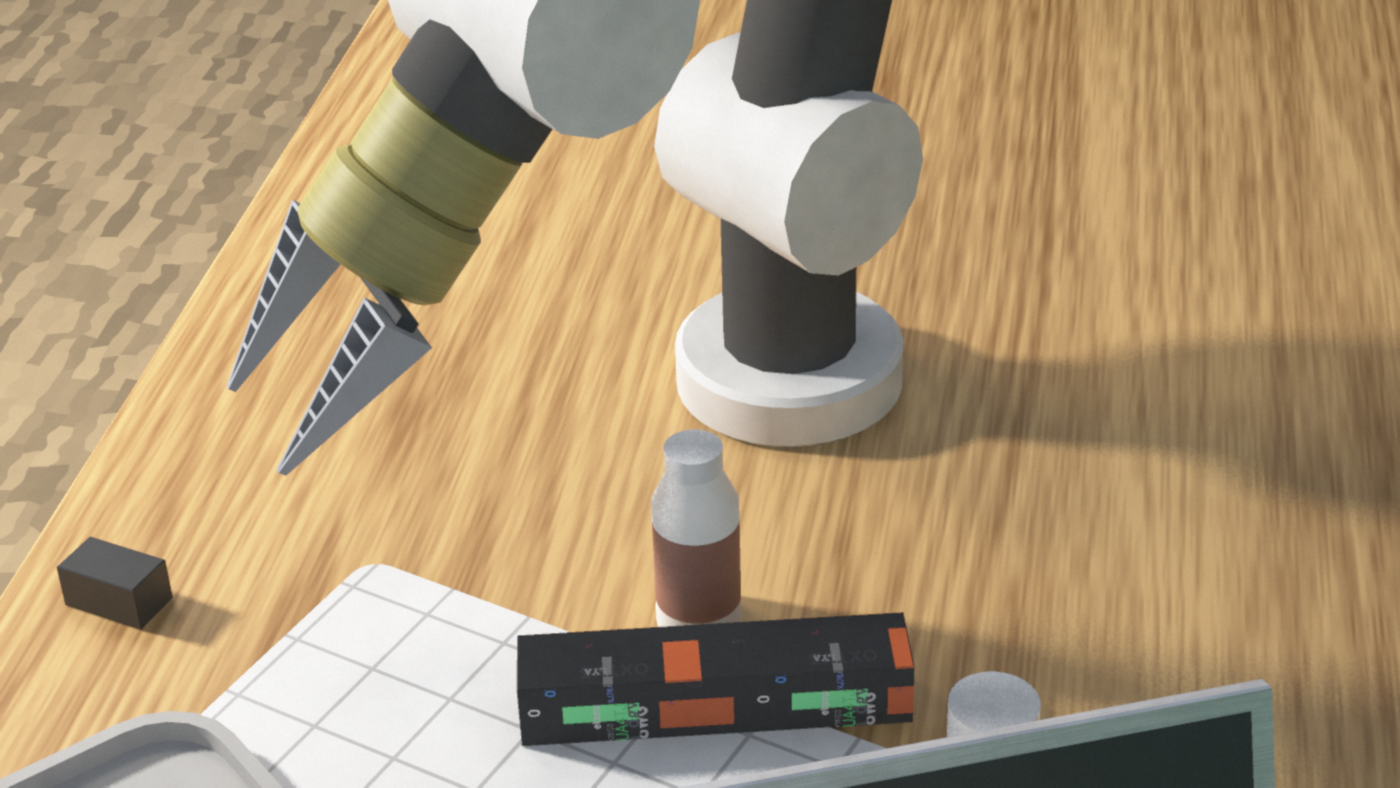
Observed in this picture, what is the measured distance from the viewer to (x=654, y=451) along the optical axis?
1.392m

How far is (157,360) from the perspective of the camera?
1485 mm

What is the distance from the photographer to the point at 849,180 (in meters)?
1.310

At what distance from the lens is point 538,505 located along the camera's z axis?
1.353 metres

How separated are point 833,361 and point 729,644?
0.261m

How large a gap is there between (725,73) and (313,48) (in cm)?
237.8

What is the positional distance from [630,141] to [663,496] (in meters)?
0.539

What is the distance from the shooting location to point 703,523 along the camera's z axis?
1206 millimetres

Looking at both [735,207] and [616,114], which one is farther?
[735,207]

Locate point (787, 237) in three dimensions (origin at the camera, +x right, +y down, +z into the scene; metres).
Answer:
(0.048, -0.085, 1.297)

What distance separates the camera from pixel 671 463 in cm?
119.8

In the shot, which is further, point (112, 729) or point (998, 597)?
point (998, 597)

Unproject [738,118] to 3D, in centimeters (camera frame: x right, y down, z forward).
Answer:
(2.1, -15.2, 131.3)

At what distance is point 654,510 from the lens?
3.996 ft

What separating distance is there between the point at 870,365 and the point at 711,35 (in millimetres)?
513

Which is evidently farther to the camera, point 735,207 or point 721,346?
point 721,346

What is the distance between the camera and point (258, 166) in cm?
331.7
